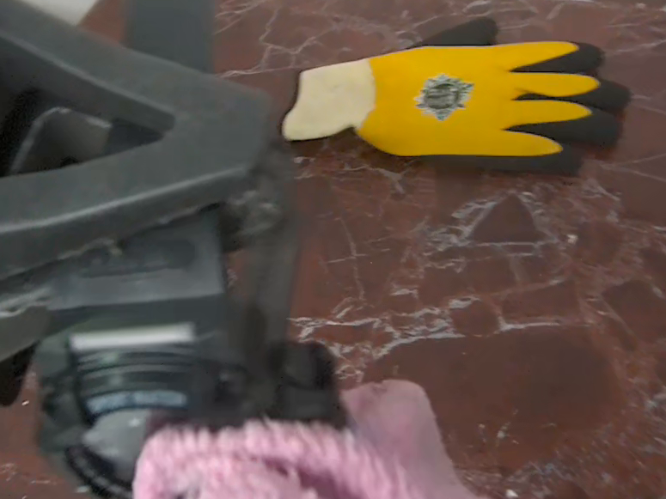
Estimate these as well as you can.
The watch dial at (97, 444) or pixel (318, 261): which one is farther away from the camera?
Pixel (318, 261)
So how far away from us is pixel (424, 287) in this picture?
Around 41.4 cm
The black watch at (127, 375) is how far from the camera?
Around 8.3 cm
